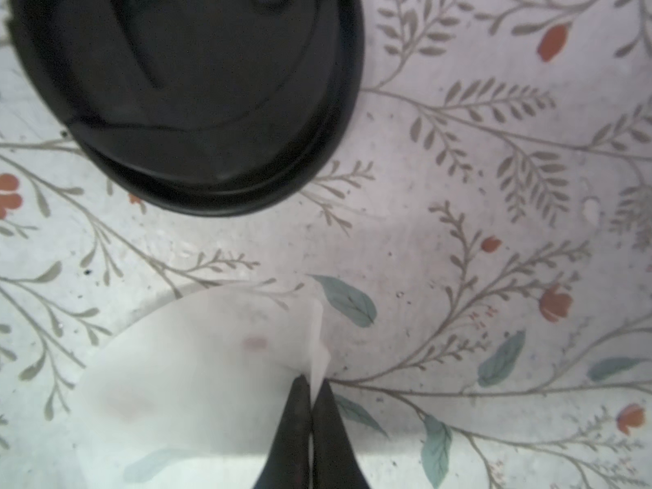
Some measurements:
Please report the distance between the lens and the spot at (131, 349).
roughly 93 mm
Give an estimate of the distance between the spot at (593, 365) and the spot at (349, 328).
roughly 95 mm
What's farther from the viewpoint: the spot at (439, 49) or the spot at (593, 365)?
the spot at (593, 365)
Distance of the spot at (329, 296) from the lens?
roughly 96 mm
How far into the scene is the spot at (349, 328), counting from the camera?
roughly 99 mm
